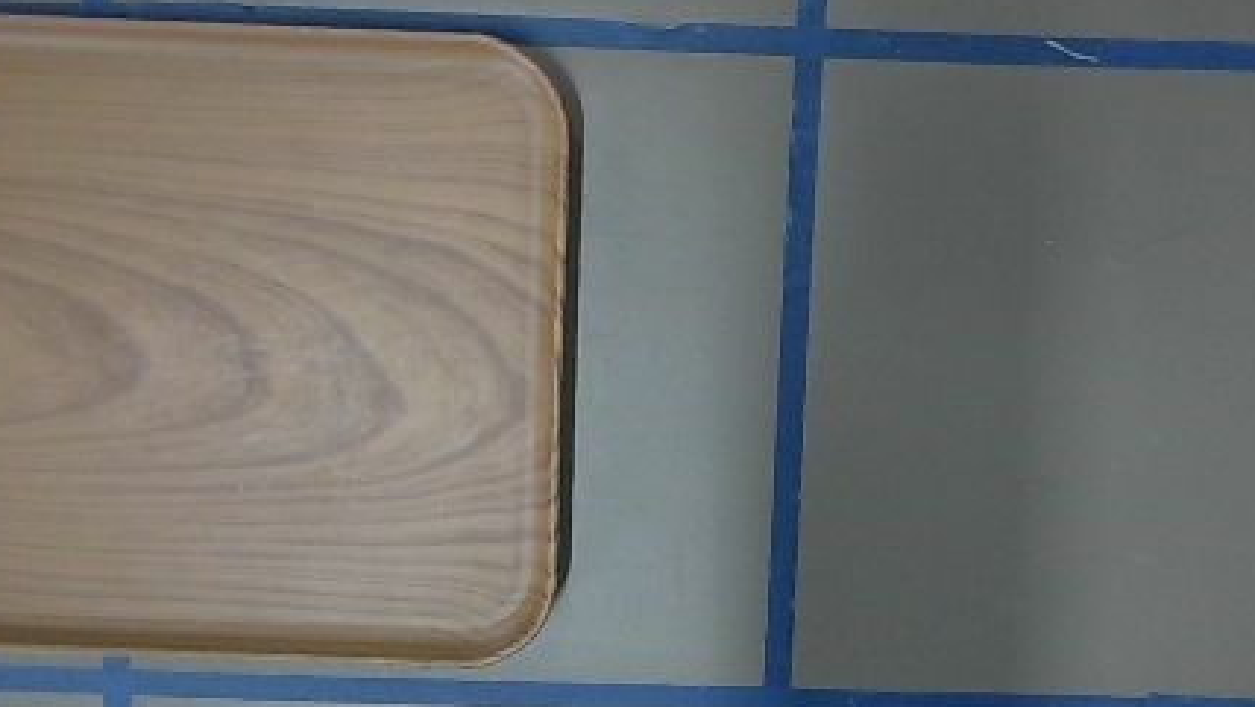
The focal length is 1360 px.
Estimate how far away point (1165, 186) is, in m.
0.477
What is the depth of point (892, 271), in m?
0.481
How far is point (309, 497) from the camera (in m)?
0.488
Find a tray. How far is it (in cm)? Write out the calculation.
Pixel: (127, 341)
Edges: (156, 650), (181, 28)
Size in pixels = sqrt((181 - 156)^2 + (650 - 28)^2) = 623 px
Real size: about 22.3 cm
Depth = focal length * real size / size in pixels = 1360 * 22.3 / 623 = 48.7 cm
